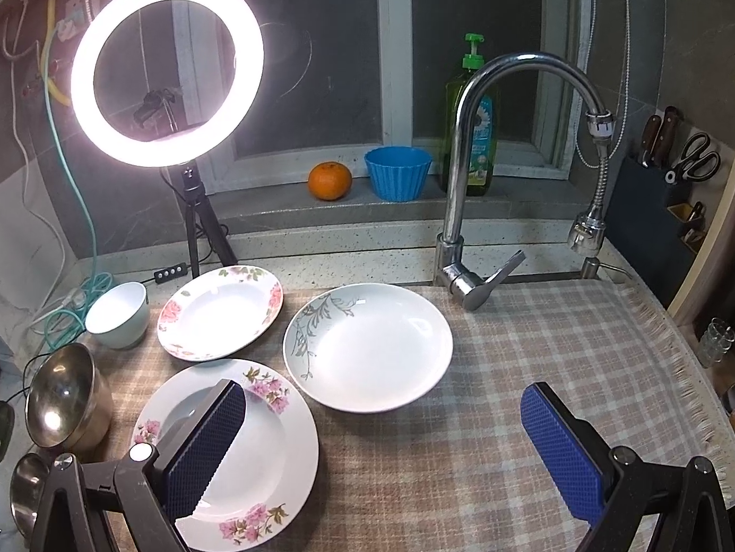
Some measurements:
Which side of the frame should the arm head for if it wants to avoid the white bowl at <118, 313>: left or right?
Right.

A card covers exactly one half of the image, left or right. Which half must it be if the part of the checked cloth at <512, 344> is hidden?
Right.

